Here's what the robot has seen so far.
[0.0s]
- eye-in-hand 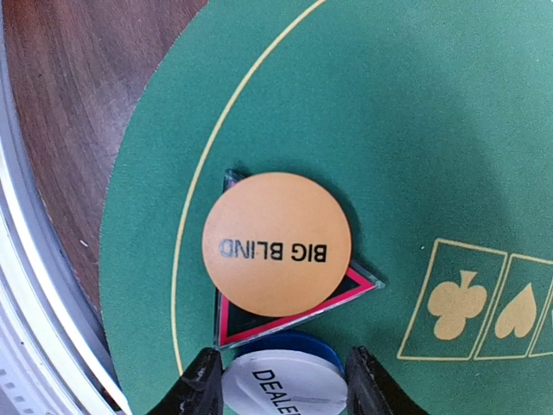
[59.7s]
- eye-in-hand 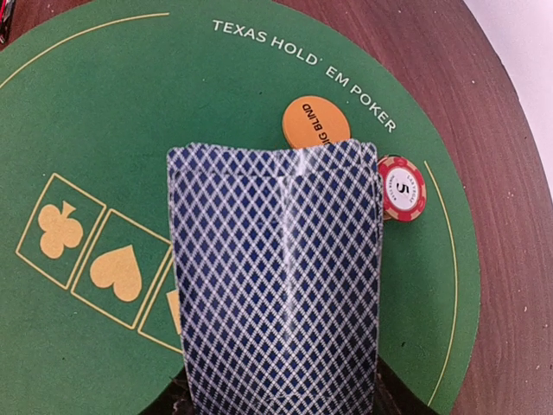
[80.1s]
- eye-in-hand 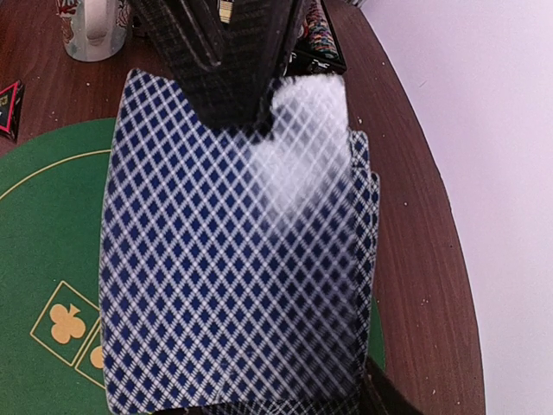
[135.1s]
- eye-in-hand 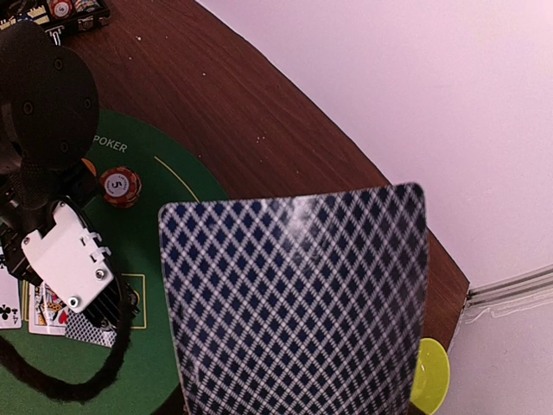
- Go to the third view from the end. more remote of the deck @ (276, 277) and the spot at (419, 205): spot at (419, 205)
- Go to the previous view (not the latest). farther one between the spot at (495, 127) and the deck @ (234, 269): spot at (495, 127)
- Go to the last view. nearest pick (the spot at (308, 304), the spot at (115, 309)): spot at (308, 304)
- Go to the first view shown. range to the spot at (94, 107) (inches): 4
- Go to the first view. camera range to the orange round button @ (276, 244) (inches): 4
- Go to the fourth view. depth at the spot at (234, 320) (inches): 2
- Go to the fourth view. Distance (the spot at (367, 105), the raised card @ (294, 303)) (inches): 18
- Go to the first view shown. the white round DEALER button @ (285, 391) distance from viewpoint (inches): 3
